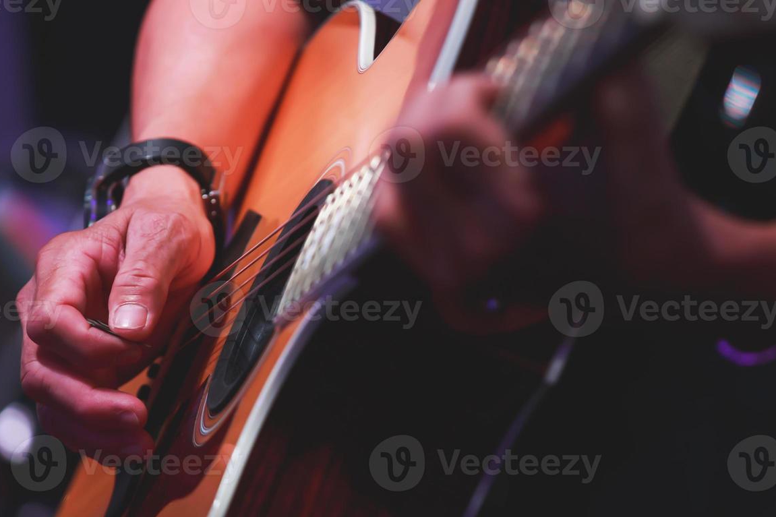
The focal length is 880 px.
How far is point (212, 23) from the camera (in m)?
0.577
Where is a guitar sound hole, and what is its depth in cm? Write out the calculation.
Pixel: (262, 304)
Edges: (211, 413), (323, 179)
Size in pixels = √((323 − 211)² + (413 − 179)²) = 259 px
Actual size ≈ 11.8 cm
Distance from the camera = focal length × actual size ÷ size in pixels = 880 × 11.8 ÷ 259 = 40.1 cm
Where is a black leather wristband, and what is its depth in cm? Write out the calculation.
Pixel: (152, 158)
Edges: (91, 179), (222, 177)
Size in pixels = √((222 − 91)² + (179 − 177)²) = 131 px
Actual size ≈ 7.7 cm
Distance from the camera = focal length × actual size ÷ size in pixels = 880 × 7.7 ÷ 131 = 51.7 cm
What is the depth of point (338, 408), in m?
0.373
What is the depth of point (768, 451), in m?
0.389
